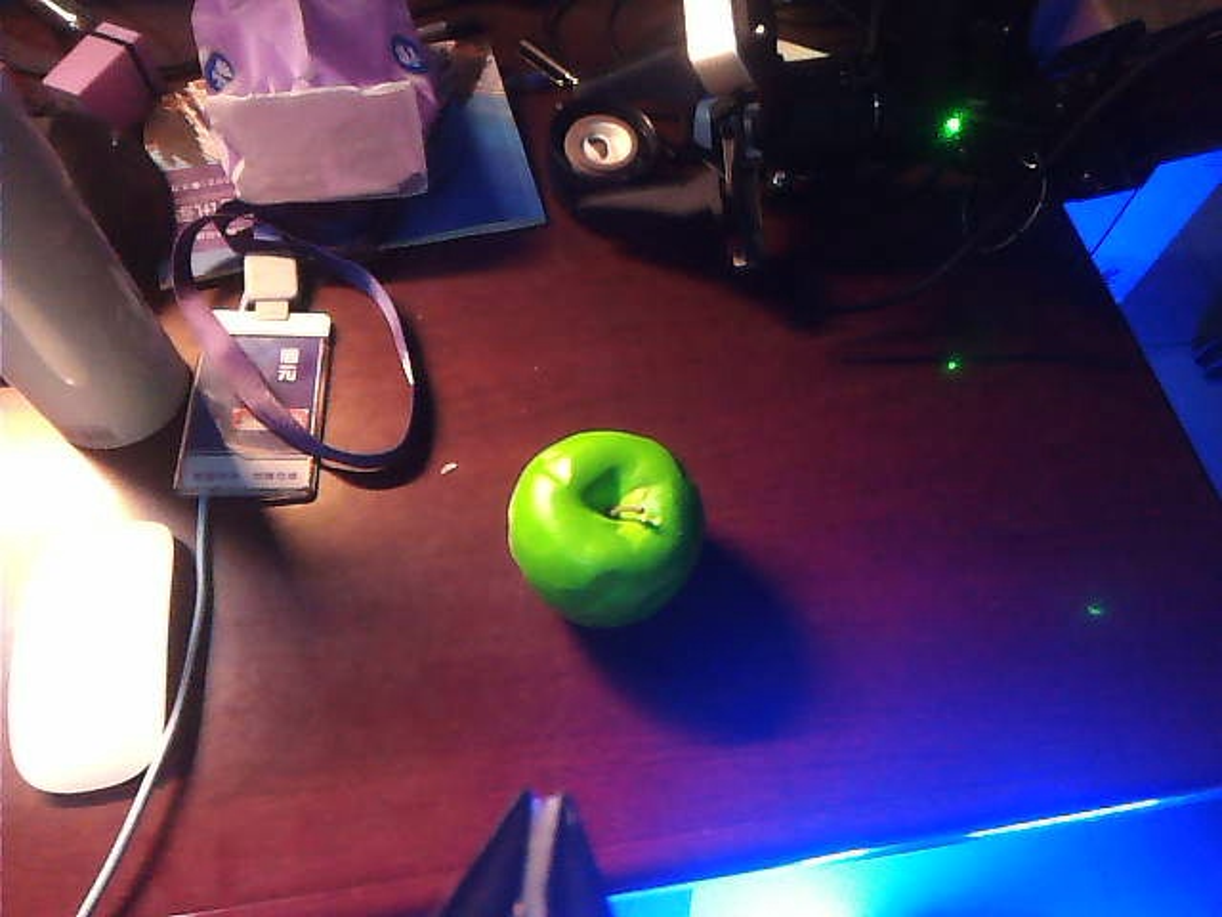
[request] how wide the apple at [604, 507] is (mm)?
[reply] 79
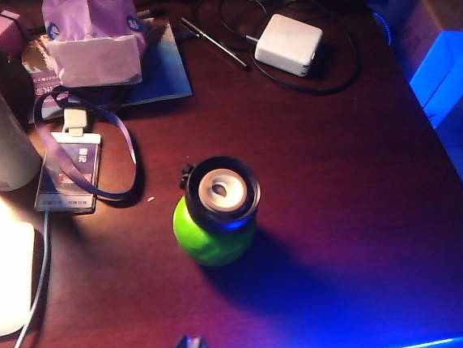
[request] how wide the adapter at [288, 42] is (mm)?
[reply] 79
